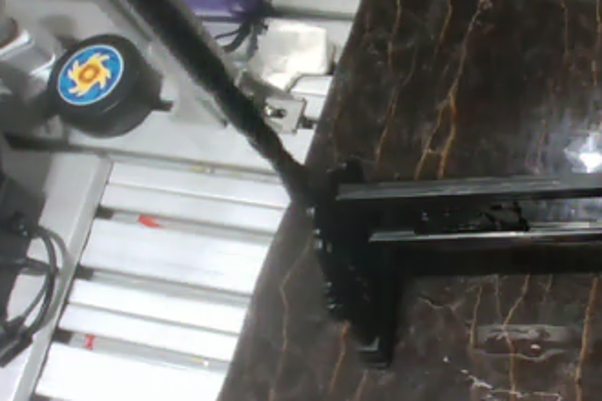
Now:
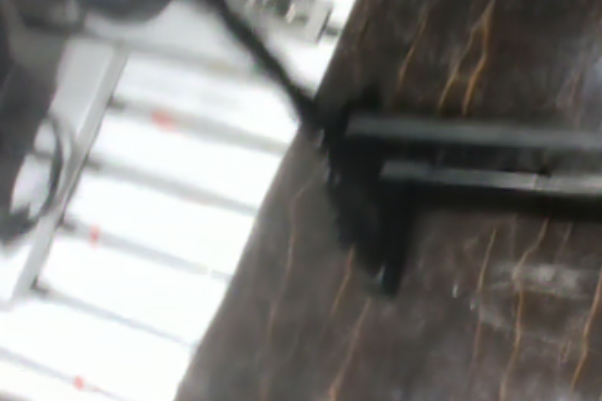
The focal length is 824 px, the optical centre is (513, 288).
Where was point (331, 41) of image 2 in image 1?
[308, 130]
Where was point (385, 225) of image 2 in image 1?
[375, 295]
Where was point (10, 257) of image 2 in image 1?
[6, 374]
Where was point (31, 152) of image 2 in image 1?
[25, 264]
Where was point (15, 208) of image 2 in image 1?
[11, 320]
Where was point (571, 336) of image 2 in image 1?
[564, 381]
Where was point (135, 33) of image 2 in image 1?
[118, 143]
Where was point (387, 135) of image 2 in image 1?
[372, 205]
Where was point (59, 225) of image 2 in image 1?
[54, 336]
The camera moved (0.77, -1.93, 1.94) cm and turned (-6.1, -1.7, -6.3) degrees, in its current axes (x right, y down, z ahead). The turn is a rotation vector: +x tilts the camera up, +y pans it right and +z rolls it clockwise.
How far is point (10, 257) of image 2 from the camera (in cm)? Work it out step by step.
Same point in image 1: (6, 374)
Lens distortion: small
Without the rotation = (6, 374) rotated by (6.1, 1.7, 6.3) degrees = (39, 232)
Parallax in x = 39 - 10 = 29 px
Pixels from centre = 39 - 513 = -474 px
Depth = (focal length * move right - pixels from centre * move ahead) / parallax = (824 * 0.77 - (-474) * 1.94) / 29 = (634.48 - (-919.56)) / 29 = 1554.04 / 29 = 53.6 cm
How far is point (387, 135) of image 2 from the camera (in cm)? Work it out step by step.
Same point in image 1: (372, 205)
Lens distortion: small
Without the rotation = (372, 205) rotated by (6.1, 1.7, 6.3) degrees = (410, 102)
Parallax in y = 102 - 135 = -33 px
Pixels from centre = 102 - 288 = -186 px
Depth = (focal length * move down - pixels from centre * move ahead) / parallax = (824 * (-1.93) - (-186) * 1.94) / (-33) = (-1590.32 - (-360.84)) / (-33) = -1229.48 / (-33) = 37.3 cm
